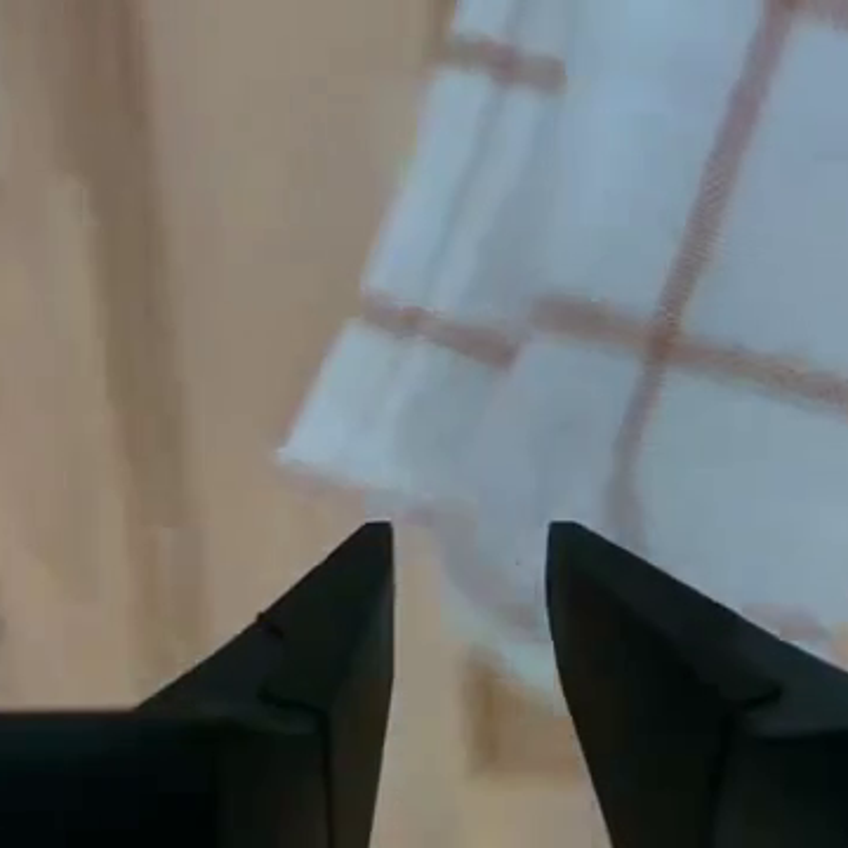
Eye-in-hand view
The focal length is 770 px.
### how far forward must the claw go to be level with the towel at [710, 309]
7.1cm

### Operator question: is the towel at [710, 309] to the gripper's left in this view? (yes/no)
no

